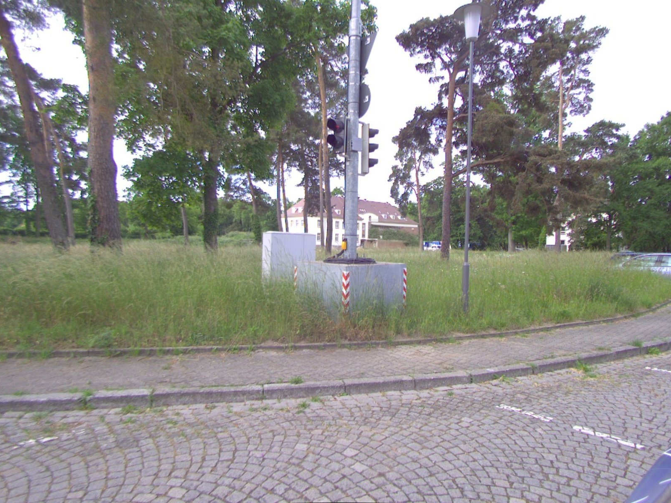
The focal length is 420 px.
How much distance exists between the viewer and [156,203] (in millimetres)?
18781

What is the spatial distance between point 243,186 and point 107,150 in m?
51.5

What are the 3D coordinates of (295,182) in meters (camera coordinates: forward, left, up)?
(60.67, 5.81, 9.62)

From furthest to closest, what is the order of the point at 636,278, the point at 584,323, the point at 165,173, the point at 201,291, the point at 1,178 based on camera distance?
the point at 1,178 → the point at 165,173 → the point at 636,278 → the point at 584,323 → the point at 201,291

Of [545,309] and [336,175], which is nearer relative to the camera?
[545,309]

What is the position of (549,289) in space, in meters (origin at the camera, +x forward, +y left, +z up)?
(8.61, -4.47, -0.75)

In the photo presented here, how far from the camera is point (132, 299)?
239 inches

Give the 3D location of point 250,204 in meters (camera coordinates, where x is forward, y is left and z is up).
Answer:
(62.35, 12.64, 6.81)

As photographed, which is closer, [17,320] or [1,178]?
[17,320]

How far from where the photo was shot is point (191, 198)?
795 inches

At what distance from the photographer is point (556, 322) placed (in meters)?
7.56

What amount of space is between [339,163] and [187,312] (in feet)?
178

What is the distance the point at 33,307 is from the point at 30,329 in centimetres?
52

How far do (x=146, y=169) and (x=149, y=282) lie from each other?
11.5m

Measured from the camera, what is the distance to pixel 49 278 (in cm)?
597

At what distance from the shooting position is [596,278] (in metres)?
9.35

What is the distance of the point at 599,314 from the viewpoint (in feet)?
27.4

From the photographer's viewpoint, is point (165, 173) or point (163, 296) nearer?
point (163, 296)

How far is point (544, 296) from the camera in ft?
28.0

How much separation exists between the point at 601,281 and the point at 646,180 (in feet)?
240

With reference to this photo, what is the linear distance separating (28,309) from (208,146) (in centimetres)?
447

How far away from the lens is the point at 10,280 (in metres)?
5.90

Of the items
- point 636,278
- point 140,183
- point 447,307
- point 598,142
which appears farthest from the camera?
point 598,142
